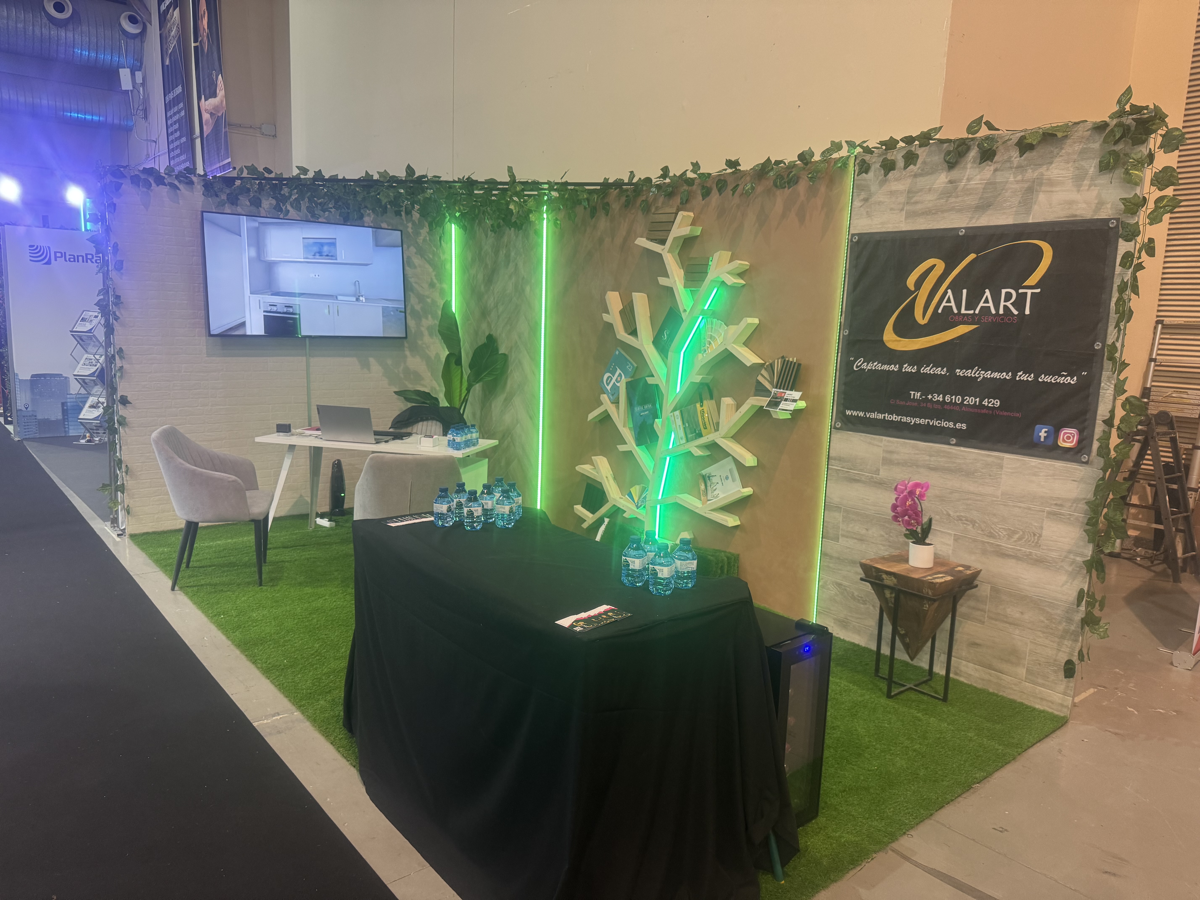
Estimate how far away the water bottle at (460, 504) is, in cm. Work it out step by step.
Opposite edges: (459, 481), (459, 522)
Actual size ≈ 15.7 cm
Size in pixels = 522 − 481 = 41 px
Focal length ≈ 830 px
Distance from the camera = focal length × actual size ÷ size in pixels = 830 × 15.7 ÷ 41 = 317.8 cm
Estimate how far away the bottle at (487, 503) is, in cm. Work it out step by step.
Opposite edges: (485, 482), (491, 523)
Actual size ≈ 15.4 cm
Size in pixels = √((491 − 485)² + (523 − 482)²) = 41 px
Distance from the camera = focal length × actual size ÷ size in pixels = 830 × 15.4 ÷ 41 = 311.8 cm
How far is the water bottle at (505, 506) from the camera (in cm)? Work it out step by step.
Opposite edges: (505, 485), (505, 528)
Actual size ≈ 15.9 cm
Size in pixels = 528 − 485 = 43 px
Distance from the camera = focal length × actual size ÷ size in pixels = 830 × 15.9 ÷ 43 = 306.9 cm
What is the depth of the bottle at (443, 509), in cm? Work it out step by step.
Opposite edges: (442, 486), (442, 527)
Actual size ≈ 13.7 cm
Size in pixels = 527 − 486 = 41 px
Distance from the camera = focal length × actual size ÷ size in pixels = 830 × 13.7 ÷ 41 = 277.3 cm
